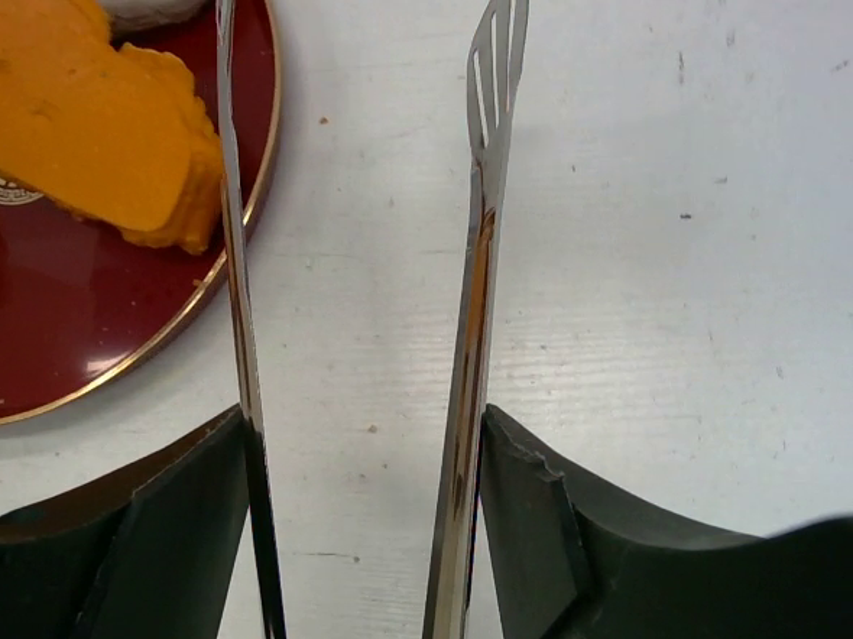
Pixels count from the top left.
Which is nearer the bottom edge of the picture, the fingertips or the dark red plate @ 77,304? the fingertips
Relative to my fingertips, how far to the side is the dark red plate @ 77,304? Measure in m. 0.148 m left
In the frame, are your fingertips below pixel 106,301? yes
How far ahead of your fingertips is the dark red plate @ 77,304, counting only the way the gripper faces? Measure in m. 0.110 m
